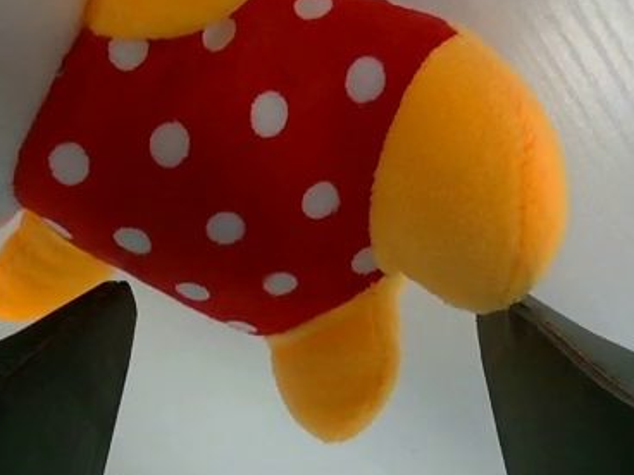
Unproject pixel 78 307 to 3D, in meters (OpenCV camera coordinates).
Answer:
(-0.045, 0.013, 0.126)

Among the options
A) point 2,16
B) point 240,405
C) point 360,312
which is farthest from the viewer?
point 240,405

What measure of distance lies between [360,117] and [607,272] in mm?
119

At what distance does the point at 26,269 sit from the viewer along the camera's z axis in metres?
0.156

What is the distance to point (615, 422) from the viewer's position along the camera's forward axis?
8.4 centimetres

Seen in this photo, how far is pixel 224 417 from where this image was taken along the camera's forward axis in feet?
0.816

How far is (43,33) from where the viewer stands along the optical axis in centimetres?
11.1

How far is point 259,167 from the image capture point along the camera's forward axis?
0.372ft

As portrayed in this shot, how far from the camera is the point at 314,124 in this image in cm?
11.1

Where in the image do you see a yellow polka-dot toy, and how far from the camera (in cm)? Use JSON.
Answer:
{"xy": [247, 152], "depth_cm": 11.3}

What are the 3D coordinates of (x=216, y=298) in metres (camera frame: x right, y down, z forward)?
(-0.020, 0.012, 0.130)

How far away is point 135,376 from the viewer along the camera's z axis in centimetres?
24.5

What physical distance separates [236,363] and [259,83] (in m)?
0.143

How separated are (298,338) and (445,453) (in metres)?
0.123

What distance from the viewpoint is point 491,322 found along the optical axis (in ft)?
0.454

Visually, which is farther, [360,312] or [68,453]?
[360,312]

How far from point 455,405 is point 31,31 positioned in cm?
17.7

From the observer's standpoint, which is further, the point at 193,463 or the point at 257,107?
the point at 193,463
